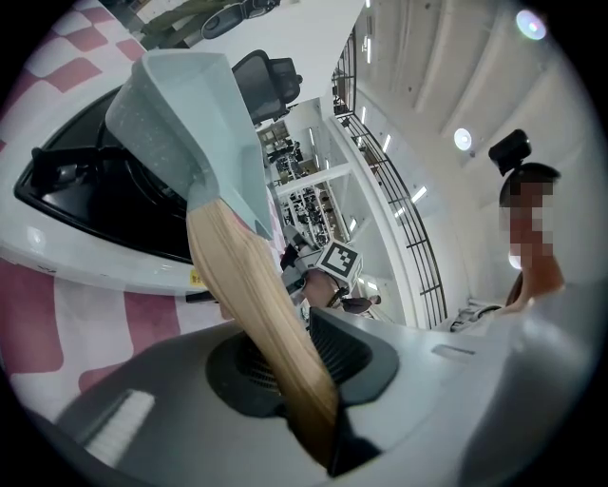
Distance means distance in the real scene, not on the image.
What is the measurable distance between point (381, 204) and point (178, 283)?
13.339 feet

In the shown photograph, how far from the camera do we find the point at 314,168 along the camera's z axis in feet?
20.115

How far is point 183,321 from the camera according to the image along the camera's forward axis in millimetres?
140

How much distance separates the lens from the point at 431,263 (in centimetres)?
309.7

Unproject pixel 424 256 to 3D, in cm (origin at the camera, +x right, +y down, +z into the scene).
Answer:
(338.5, 38.2, 322.1)

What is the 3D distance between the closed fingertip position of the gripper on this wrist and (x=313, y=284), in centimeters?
16.6

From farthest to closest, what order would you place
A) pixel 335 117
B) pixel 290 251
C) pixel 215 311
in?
pixel 335 117, pixel 290 251, pixel 215 311

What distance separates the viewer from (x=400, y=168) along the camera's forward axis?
5.395 meters

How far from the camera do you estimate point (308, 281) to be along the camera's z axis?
0.273 metres

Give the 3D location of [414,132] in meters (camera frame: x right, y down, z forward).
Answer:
(4.271, -4.117, 3.740)

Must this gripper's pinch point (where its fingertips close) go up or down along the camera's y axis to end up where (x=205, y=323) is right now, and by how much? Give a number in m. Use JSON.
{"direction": "down", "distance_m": 0.066}

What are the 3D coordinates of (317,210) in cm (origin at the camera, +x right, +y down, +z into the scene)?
(52.3, -97.1, 430.4)

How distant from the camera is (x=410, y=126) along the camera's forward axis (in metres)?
3.769

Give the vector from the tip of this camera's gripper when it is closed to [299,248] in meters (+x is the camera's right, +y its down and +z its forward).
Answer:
(-0.010, -0.040, 0.192)

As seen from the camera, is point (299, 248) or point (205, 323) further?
point (299, 248)

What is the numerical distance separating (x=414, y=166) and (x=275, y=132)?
5.994 meters

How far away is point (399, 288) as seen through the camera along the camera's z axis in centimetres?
301.0

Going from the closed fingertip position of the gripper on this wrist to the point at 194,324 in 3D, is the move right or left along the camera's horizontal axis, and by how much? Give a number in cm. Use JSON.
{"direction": "left", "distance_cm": 15.2}

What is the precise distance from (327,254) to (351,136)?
5807mm

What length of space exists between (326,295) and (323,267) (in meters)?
0.068

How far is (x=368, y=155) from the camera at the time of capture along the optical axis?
4.012 meters

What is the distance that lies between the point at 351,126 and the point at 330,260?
678.0cm

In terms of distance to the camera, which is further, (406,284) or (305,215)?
(305,215)

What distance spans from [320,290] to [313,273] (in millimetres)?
40

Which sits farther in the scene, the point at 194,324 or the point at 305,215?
the point at 305,215

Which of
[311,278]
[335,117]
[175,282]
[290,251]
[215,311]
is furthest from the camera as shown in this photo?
[335,117]

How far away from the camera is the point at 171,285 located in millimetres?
86
